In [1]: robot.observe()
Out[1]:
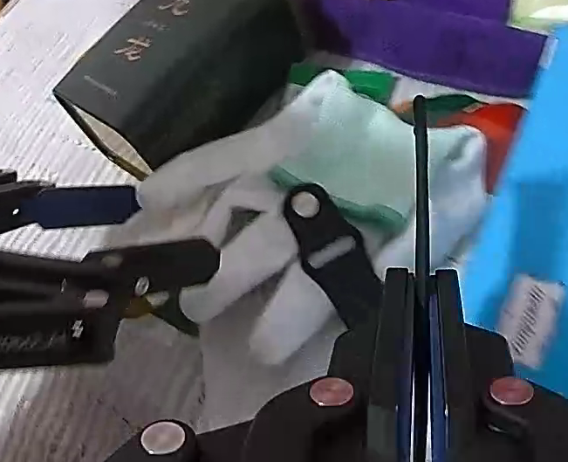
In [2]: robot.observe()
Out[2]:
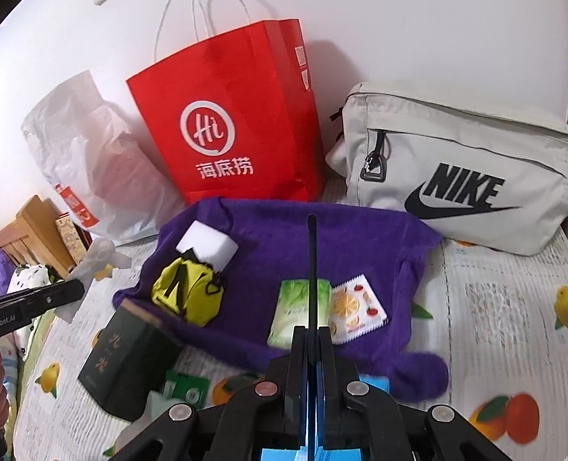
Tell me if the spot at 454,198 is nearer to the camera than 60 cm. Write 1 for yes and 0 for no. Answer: 1
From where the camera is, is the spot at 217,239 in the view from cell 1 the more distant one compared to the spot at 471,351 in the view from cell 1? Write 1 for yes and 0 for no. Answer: 1
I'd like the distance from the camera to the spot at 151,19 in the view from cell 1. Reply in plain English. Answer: It's roughly 25.6 cm from the lens.
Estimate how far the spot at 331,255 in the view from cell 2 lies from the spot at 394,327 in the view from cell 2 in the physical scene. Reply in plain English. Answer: ~13.0 cm
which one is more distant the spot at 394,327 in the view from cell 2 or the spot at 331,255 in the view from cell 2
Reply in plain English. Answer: That would be the spot at 331,255 in the view from cell 2.
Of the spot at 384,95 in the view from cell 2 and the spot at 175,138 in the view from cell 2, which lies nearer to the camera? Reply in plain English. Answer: Pretty sure it's the spot at 384,95 in the view from cell 2.
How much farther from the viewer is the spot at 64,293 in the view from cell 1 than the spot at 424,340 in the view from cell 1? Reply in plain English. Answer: Roughly 4.4 cm.
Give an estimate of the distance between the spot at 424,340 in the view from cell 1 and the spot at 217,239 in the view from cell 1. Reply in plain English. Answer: Looks like 14.2 cm.
